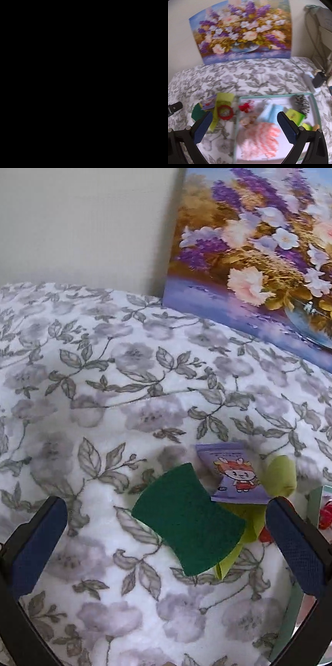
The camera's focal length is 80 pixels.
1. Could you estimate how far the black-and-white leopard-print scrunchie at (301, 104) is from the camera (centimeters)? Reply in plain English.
Along the camera's viewing axis, the black-and-white leopard-print scrunchie at (301, 104) is 20.4 cm out.
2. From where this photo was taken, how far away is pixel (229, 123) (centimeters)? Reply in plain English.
As far as I can tell, pixel (229, 123) is 23.5 cm from the camera.
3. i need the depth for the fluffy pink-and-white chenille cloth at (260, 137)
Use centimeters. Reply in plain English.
From the lens, the fluffy pink-and-white chenille cloth at (260, 137) is about 12.9 cm away.
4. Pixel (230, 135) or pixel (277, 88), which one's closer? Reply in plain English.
Of pixel (277, 88) and pixel (230, 135), the one in front from the camera's view is pixel (230, 135).
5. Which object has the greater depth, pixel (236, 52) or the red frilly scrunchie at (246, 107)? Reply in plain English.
Of pixel (236, 52) and the red frilly scrunchie at (246, 107), the more remote from the camera is pixel (236, 52).
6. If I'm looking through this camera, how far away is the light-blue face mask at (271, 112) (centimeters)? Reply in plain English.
The distance from the camera to the light-blue face mask at (271, 112) is 20.9 cm.
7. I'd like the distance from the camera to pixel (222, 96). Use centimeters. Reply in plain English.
In camera coordinates, pixel (222, 96) has a depth of 26.1 cm.
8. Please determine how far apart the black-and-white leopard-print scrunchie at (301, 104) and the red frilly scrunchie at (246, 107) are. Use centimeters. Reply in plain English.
The real-world distance between the black-and-white leopard-print scrunchie at (301, 104) and the red frilly scrunchie at (246, 107) is approximately 18.6 cm.
